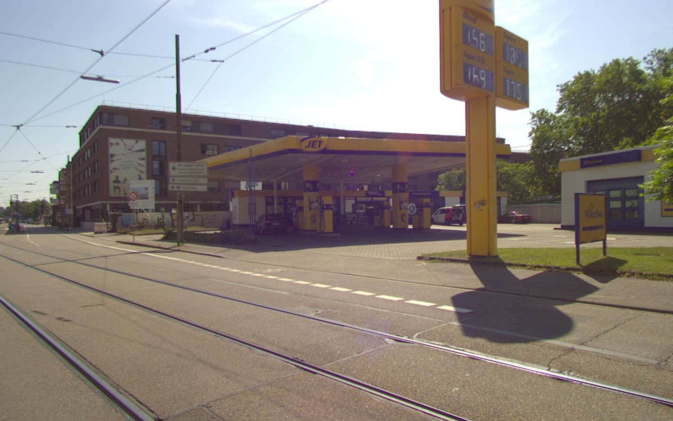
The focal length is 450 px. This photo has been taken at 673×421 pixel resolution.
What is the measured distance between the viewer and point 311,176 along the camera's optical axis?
1193 inches

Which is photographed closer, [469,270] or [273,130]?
[469,270]

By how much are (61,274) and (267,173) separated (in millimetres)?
22144

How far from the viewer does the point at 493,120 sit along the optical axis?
12.5 meters

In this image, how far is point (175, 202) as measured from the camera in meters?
69.4

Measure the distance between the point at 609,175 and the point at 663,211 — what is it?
3794 mm

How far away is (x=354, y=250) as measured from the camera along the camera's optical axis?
767 inches

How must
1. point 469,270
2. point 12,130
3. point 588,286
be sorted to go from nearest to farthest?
point 588,286
point 469,270
point 12,130

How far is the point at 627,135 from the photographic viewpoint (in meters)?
46.4

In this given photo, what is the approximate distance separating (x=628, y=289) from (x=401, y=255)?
9502mm

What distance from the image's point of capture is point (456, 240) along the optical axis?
76.4ft

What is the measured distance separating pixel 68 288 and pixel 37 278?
3.05m

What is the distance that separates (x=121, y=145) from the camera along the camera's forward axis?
65840mm

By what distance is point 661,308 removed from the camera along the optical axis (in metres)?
6.66

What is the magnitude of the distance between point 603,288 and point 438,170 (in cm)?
2854

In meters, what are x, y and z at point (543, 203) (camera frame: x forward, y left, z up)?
(53.71, -25.02, 0.80)

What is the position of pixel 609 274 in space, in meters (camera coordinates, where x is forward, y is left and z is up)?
(9.67, -5.98, -1.37)

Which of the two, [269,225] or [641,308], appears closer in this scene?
[641,308]

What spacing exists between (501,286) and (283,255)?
1079cm

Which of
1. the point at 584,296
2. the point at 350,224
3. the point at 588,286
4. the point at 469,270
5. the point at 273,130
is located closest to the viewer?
the point at 584,296

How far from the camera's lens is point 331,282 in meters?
10.4

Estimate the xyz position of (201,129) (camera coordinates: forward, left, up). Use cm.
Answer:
(7204, 2155, 1263)

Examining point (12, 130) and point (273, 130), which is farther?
point (273, 130)
